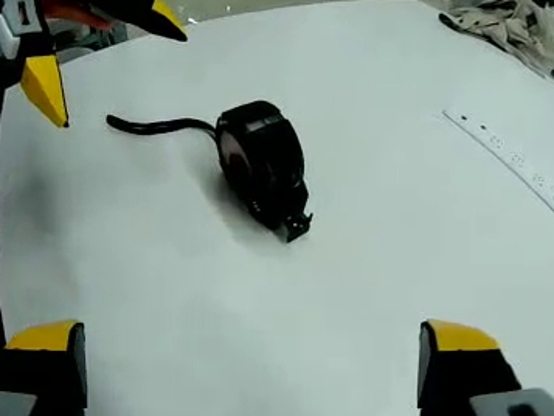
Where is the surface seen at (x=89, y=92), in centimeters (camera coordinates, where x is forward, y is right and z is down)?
(39.2, -26.7, -16.0)

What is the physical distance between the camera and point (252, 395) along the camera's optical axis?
0.649 feet

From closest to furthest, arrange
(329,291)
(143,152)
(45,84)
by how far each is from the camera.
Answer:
(45,84) → (329,291) → (143,152)

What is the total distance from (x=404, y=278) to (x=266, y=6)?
9.750 ft

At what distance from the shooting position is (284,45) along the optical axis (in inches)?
19.92

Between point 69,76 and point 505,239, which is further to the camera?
point 69,76

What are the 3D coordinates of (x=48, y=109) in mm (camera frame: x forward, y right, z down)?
(158, -138, -57)

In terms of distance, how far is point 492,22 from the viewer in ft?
2.407

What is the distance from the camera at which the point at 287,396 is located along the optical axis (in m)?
0.199

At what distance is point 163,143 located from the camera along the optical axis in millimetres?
337

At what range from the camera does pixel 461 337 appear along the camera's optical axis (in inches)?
3.62

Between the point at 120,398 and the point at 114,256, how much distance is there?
118mm

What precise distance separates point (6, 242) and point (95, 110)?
210 millimetres

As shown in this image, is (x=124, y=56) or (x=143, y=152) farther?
(x=124, y=56)

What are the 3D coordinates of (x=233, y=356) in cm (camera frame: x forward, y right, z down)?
(21.3, -2.9, 10.5)

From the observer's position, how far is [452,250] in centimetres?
28.1

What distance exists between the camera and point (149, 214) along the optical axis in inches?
10.98

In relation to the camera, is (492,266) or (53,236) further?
(492,266)

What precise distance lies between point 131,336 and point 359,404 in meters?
0.169

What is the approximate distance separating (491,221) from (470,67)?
1.399ft

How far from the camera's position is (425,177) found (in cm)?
33.7

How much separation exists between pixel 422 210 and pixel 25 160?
447 millimetres

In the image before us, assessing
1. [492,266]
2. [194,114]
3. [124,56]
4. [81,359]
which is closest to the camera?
[81,359]
